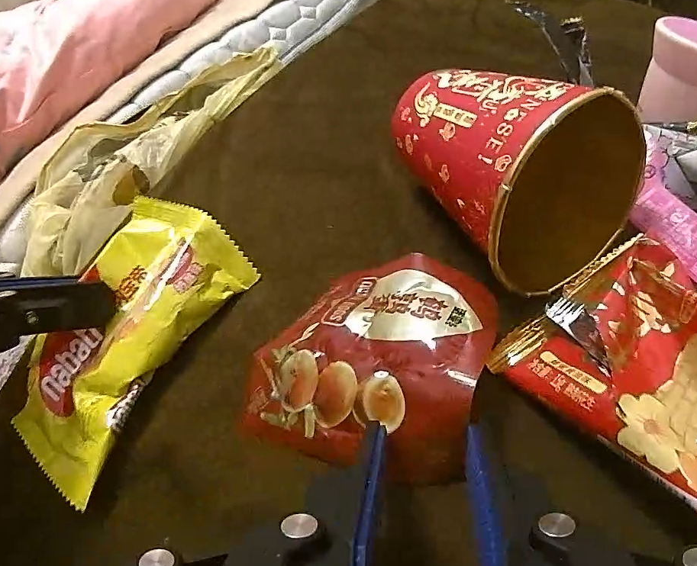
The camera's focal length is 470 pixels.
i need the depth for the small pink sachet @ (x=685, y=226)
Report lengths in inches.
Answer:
Approximately 5.1 in.
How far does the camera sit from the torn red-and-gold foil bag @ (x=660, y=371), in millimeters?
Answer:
I'd say 101 mm.
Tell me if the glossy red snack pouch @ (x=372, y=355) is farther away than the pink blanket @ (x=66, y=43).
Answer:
No.
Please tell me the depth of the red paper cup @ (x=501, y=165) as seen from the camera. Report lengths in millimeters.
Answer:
Maybe 123 mm.
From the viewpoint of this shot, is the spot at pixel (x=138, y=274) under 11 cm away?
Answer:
No.
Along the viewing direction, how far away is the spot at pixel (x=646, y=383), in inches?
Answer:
4.0 in, roughly.
